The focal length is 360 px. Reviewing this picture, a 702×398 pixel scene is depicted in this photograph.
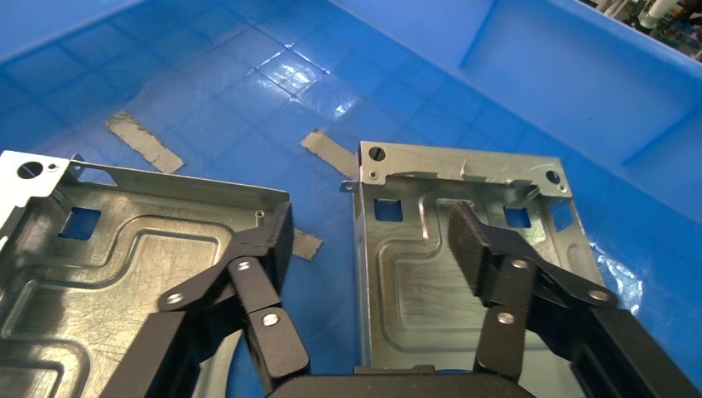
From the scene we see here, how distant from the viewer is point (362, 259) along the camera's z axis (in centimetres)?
17.8

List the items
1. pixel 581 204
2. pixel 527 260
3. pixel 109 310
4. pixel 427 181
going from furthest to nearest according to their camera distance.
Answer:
pixel 581 204
pixel 427 181
pixel 109 310
pixel 527 260

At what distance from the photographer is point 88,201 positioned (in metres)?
0.18

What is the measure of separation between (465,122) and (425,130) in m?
0.03

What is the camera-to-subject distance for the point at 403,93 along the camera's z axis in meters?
0.26

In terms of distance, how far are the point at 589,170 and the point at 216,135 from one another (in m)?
0.25

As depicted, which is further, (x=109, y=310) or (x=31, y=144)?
(x=31, y=144)

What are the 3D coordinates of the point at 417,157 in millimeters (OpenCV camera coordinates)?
(33, -24, 187)

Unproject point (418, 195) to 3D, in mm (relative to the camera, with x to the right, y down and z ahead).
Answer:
(35, -4, 193)

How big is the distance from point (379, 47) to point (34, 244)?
0.819ft

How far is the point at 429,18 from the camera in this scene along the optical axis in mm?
262

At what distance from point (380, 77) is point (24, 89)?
224 millimetres

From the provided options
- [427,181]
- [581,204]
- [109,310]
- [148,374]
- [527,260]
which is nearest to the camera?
[148,374]

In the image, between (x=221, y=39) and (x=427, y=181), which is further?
(x=221, y=39)

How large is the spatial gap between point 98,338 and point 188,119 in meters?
0.13

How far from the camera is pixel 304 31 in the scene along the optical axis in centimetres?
28.2

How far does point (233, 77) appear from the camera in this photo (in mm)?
246

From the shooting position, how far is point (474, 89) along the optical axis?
10.87 inches

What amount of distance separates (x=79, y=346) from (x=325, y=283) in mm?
108

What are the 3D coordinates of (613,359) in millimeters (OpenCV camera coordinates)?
(61, 37, 84)

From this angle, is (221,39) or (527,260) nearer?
(527,260)

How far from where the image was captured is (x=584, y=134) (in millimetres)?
247

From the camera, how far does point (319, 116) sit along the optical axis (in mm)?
241
